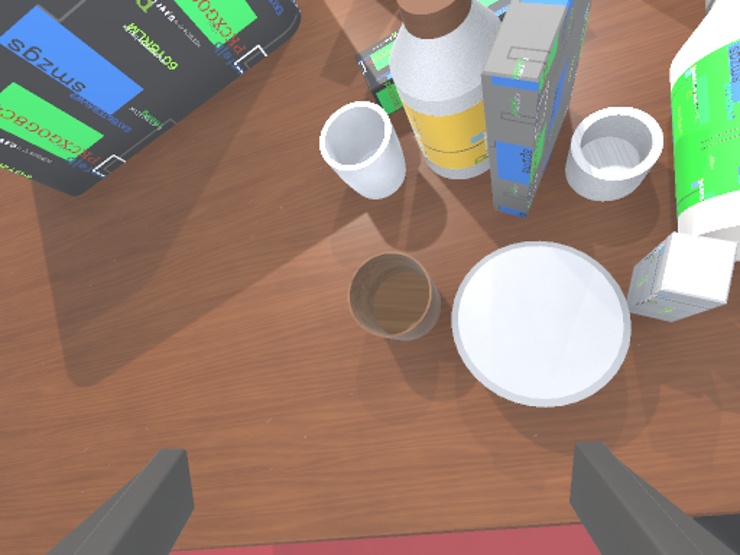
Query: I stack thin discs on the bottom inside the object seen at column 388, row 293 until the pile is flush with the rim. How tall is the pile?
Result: 3.9 centimeters
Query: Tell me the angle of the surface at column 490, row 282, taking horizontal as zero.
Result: 0°
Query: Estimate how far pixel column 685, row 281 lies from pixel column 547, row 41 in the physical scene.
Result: 11.0 centimeters
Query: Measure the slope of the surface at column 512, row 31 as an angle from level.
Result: 0°
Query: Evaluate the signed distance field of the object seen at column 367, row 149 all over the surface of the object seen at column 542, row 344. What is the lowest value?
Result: 8.1 centimeters
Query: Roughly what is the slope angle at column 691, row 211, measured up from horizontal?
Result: 76°
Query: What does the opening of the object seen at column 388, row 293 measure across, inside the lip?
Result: 4.6 centimeters
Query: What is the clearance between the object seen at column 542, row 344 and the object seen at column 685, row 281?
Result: 0.5 centimeters
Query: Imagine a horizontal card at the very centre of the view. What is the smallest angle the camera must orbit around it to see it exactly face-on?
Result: 23°
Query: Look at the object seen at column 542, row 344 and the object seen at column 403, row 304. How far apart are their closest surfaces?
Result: 1.0 centimeters
